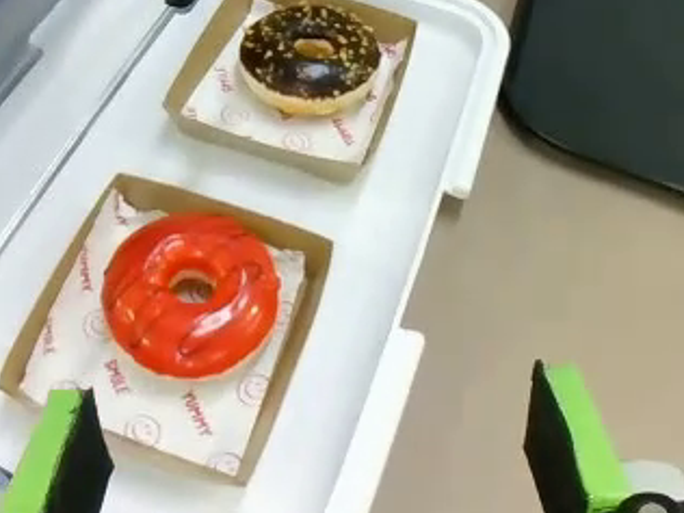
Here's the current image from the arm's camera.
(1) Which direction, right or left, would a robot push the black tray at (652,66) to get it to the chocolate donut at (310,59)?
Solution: left
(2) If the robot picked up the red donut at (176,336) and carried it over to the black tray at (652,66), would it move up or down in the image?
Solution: up
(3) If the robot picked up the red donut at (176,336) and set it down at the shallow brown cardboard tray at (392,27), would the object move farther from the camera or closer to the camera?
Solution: farther
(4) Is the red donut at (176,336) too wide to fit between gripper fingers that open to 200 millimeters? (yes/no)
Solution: no
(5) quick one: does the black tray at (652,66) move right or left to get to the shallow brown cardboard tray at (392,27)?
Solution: left
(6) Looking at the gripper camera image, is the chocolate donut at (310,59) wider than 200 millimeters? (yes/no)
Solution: no
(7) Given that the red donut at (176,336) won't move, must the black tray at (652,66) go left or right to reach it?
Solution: left
